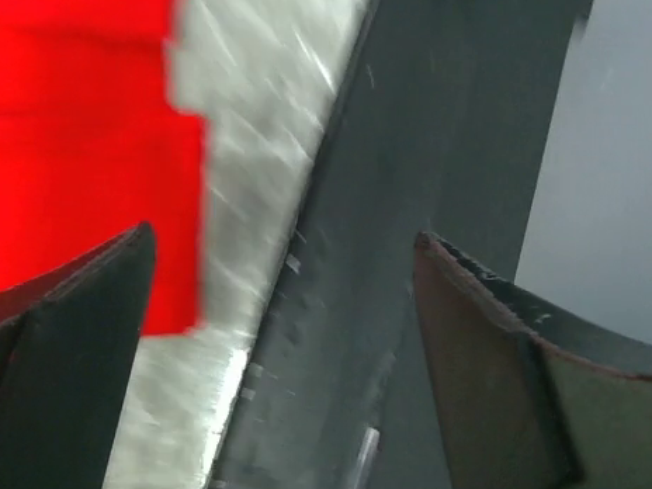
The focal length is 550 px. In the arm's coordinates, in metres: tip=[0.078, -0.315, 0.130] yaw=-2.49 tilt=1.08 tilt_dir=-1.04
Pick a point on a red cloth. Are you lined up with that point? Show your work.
Red cloth: at (20, 134)
Spot straight below the gripper: (236, 257)
Error right in the picture ≈ -0.100 m
Error up in the picture ≈ 0.052 m
Picture right, in the arm's axes = (cos(yaw), sin(yaw)) = (cos(-2.49), sin(-2.49)) = (-0.795, -0.606)
Picture up, in the arm's axes = (-sin(yaw), cos(yaw)) = (0.606, -0.795)
Move = error right × picture right + error up × picture up = -0.100 × (-0.795, -0.606) + 0.052 × (0.606, -0.795) = (0.111, 0.019) m
Target = tip + move = (0.078, -0.315) + (0.111, 0.019) = (0.189, -0.296) m
Length of the move = √(0.111² + 0.019²) = 0.113 m
Lined up (within 0.02 m)? 0.113 ≥ 0.02, so no
